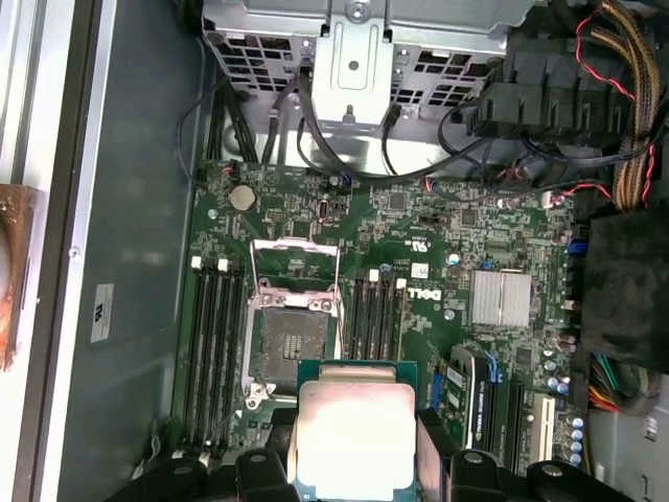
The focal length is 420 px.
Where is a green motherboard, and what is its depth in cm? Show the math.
Location: (446, 287)
Edge pixels: (183, 309), (559, 332)
Size in pixels = sqrt((559 - 183)^2 + (332 - 309)^2) = 377 px
Physical size ≈ 29.8 cm
Depth = focal length * physical size / size in pixels = 420 * 29.8 / 377 = 33.2 cm
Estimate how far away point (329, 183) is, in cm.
33.4
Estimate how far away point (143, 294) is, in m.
0.266
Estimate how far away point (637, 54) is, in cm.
23.8
